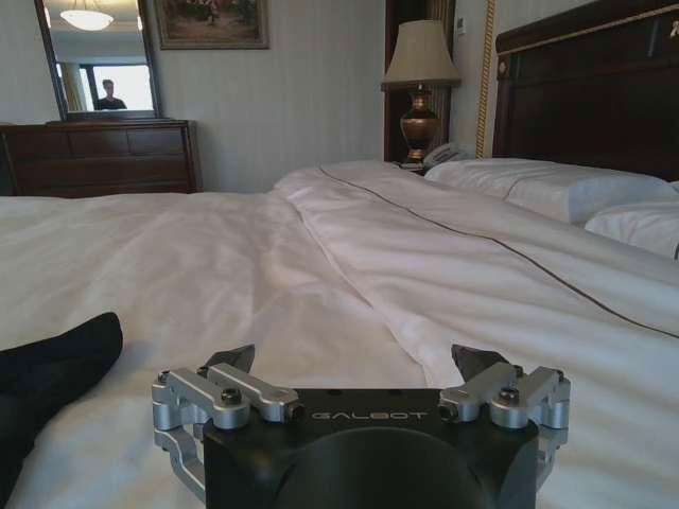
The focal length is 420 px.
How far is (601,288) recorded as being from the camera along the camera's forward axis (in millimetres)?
388

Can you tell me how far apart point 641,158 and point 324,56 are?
266.0cm

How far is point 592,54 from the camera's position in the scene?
136.4 centimetres

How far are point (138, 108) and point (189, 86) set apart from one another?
0.42 meters

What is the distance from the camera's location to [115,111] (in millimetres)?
3103

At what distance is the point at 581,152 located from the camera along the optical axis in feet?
4.80

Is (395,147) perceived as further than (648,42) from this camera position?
Yes

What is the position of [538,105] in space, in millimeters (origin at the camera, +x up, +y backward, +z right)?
(609, -1653, 815)

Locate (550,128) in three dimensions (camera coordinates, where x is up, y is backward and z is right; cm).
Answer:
(50.0, -160.3, 83.5)

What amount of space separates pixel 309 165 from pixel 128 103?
145.5 cm

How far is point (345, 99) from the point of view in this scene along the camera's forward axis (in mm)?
3454

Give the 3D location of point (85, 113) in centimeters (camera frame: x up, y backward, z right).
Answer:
(106.6, -305.9, -185.3)

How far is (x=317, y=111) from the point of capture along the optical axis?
343.8cm

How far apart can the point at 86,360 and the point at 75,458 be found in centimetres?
13.5

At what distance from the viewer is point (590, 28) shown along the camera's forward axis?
1.35 meters

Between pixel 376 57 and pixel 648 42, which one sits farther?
pixel 376 57

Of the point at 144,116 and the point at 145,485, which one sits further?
the point at 144,116

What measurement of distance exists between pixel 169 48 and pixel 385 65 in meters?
1.69

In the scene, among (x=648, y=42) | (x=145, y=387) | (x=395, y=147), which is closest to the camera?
(x=145, y=387)

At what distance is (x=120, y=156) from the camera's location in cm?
278.6

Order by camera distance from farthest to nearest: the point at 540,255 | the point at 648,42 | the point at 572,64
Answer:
the point at 572,64
the point at 648,42
the point at 540,255

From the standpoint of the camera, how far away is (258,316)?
539 mm

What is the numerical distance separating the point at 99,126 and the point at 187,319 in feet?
8.91
